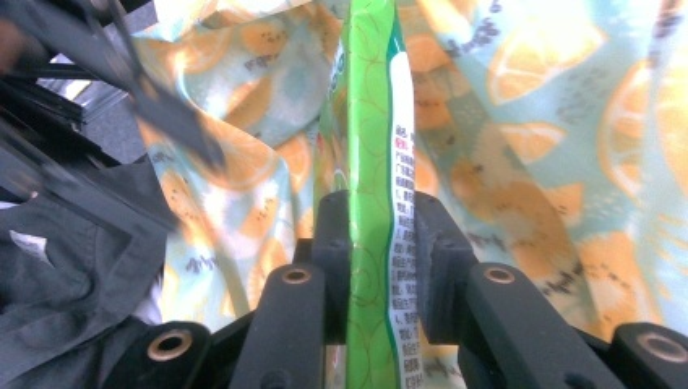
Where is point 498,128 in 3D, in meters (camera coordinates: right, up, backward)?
(0.077, 0.032, -0.173)

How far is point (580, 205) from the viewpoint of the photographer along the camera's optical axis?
0.157 m

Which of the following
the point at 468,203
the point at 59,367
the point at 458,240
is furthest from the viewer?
the point at 59,367

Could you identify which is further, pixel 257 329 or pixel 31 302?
pixel 31 302

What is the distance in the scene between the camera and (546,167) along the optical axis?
0.538 ft

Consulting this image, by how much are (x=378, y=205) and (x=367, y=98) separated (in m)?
0.026

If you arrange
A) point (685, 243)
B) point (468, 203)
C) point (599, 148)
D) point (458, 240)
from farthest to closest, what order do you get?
1. point (468, 203)
2. point (599, 148)
3. point (685, 243)
4. point (458, 240)

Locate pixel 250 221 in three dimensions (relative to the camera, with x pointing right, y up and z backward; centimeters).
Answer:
(-5.2, -1.5, -19.8)

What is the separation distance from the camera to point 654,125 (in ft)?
0.489

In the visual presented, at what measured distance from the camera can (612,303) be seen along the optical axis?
14.3cm

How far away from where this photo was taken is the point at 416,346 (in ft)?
0.259

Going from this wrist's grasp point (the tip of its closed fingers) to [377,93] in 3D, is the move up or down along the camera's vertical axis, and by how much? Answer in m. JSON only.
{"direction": "up", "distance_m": 0.031}

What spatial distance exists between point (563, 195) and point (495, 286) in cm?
12.1

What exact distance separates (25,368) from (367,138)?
0.295 m

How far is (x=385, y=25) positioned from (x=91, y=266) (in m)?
0.284

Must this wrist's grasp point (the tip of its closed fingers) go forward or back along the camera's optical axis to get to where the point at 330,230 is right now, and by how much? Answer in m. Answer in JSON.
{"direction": "back", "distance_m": 0.032}

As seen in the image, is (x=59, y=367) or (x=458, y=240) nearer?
(x=458, y=240)

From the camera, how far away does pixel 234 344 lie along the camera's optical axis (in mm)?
63

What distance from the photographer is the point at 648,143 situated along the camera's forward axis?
5.88 inches

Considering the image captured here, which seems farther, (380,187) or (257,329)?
(380,187)

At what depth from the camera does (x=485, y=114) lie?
0.578 feet

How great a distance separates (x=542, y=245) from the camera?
0.167 m

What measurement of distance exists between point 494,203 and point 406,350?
12.3cm

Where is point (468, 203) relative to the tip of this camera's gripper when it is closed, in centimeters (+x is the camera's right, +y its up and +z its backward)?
(5.7, 0.2, -7.4)

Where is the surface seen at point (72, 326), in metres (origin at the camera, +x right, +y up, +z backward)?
(-0.190, -0.093, -0.245)

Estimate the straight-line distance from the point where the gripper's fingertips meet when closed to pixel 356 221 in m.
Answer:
0.036

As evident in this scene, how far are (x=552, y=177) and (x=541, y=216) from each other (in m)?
0.019
